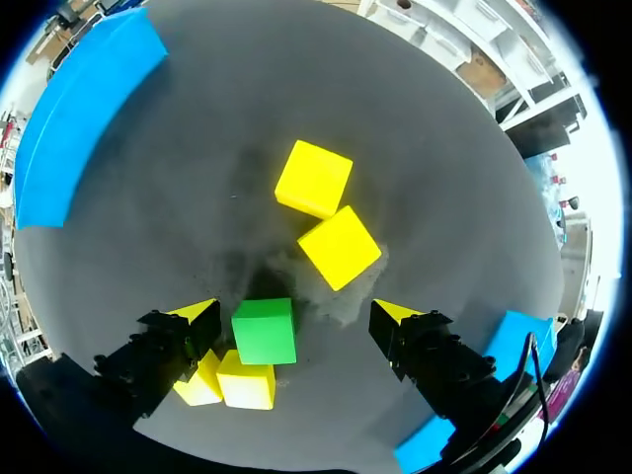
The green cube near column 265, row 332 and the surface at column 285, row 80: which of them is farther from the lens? That's the surface at column 285, row 80.
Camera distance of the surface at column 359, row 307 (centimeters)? Roughly 11.8 centimeters from the viewpoint.
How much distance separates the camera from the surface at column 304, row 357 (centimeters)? The camera is 11.6 centimeters from the surface at column 304, row 357.
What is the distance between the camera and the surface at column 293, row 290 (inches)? The camera is 4.6 inches from the surface at column 293, row 290.
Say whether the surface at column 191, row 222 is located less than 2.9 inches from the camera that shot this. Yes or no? No
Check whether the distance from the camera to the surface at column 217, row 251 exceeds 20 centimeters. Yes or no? No
